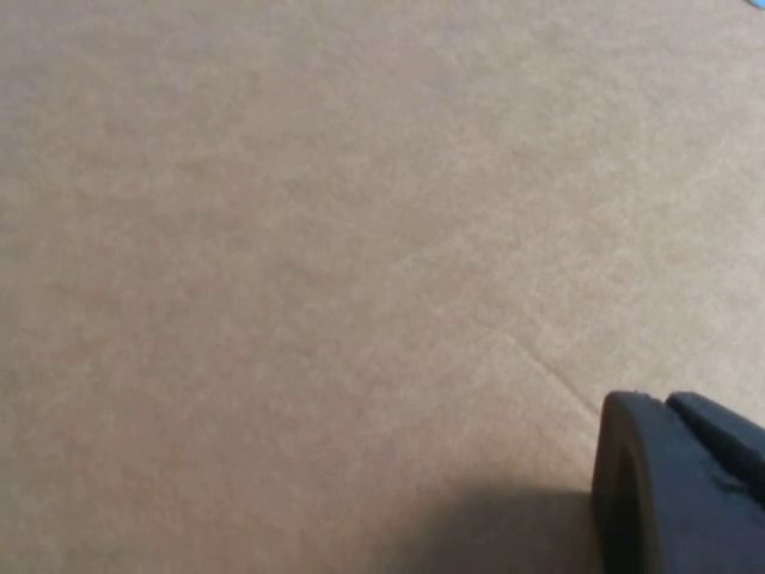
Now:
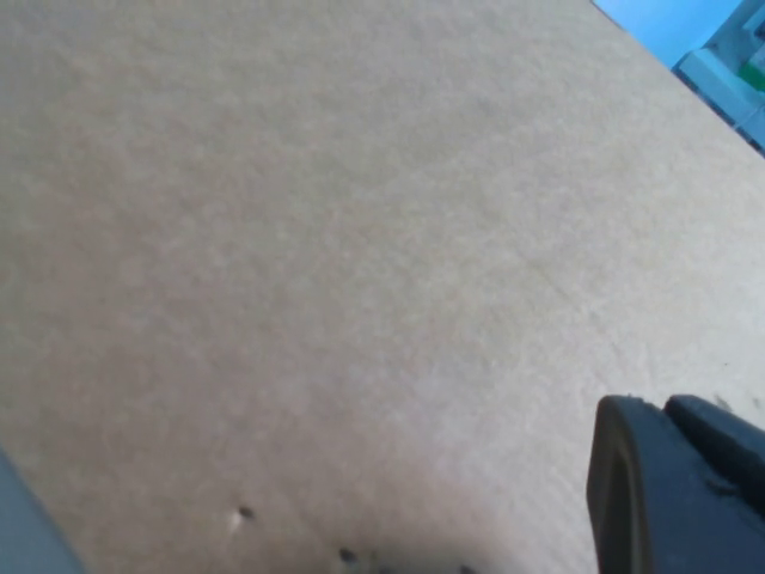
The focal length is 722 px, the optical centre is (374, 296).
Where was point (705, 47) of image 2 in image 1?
out of view
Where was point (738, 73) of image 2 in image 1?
out of view
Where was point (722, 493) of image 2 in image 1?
on the gripper
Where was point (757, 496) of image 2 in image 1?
on the gripper
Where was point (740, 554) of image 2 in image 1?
on the gripper
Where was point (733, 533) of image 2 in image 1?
on the gripper
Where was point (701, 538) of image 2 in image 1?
on the gripper
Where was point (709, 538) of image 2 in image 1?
on the gripper
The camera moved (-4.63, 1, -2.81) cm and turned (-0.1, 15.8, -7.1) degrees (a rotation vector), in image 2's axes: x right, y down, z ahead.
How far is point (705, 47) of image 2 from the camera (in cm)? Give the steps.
In image 1: out of view, so can't triangulate
Depth ~ 123.7 cm
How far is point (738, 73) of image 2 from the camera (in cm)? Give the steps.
In image 1: out of view, so can't triangulate
Depth ~ 124.7 cm
